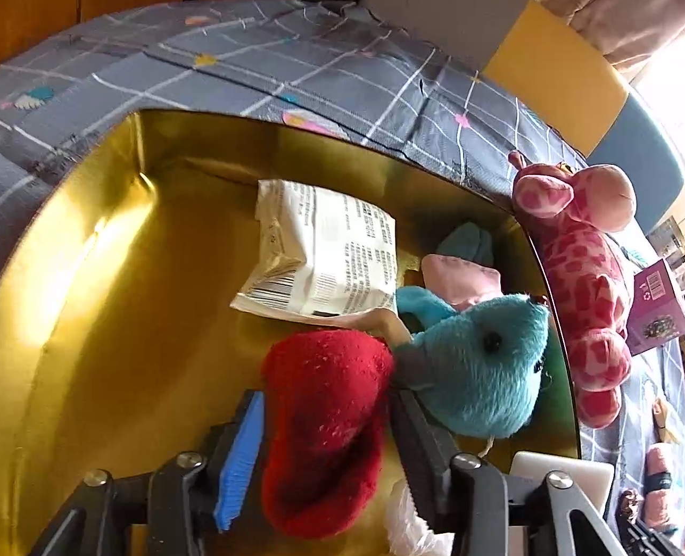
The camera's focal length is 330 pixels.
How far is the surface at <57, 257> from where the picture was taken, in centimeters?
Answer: 11.2 cm
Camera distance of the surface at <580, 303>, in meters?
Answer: 0.188 m
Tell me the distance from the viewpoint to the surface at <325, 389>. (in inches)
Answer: 4.4 in
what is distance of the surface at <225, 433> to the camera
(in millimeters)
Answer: 85 mm
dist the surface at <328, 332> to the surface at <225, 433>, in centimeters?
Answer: 5.8 cm
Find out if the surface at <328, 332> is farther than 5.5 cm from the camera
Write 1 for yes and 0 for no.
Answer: 1
